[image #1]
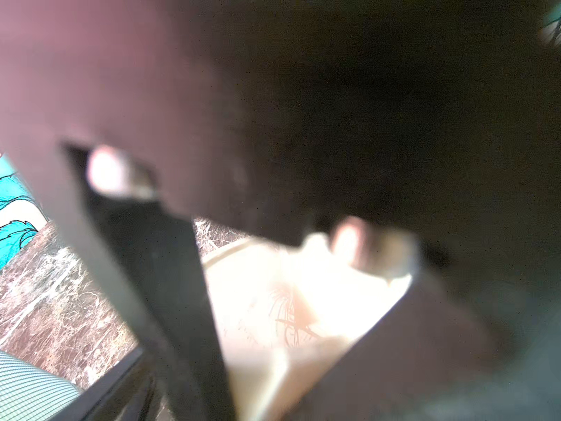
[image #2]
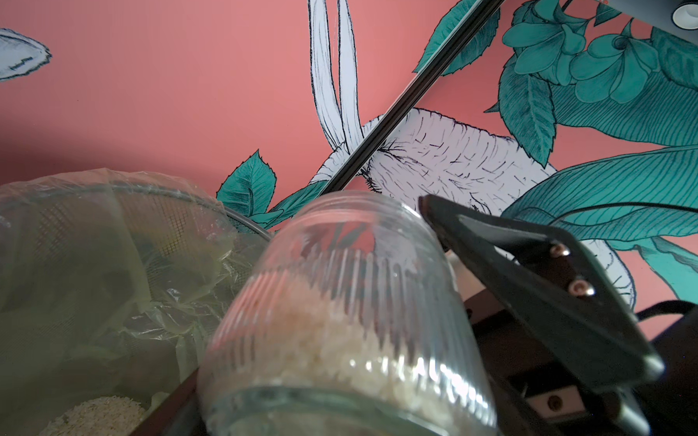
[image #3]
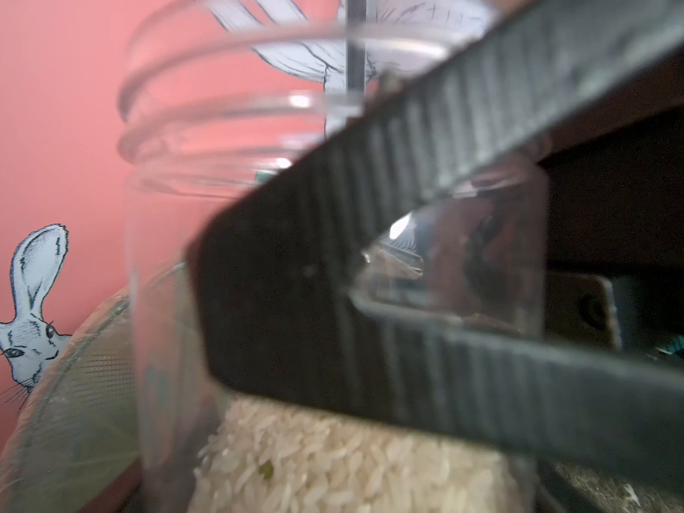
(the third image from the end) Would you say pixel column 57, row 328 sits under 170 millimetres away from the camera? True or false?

False.

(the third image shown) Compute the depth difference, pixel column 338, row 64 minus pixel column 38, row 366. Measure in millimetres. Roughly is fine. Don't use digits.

Two hundred forty millimetres.

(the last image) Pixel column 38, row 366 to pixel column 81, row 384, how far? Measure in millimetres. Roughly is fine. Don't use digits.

Two hundred seventy-two millimetres.

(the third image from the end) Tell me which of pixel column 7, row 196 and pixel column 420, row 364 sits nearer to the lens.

Pixel column 420, row 364.

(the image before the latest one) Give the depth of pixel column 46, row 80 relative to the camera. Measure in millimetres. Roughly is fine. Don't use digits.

Two hundred fifty-nine millimetres.

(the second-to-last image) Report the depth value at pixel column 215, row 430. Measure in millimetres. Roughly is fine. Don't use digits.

Sixty millimetres.

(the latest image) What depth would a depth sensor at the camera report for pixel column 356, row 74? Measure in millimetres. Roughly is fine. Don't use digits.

Five hundred ninety-three millimetres.

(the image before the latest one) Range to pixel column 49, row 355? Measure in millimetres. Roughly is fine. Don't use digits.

Two hundred five millimetres.

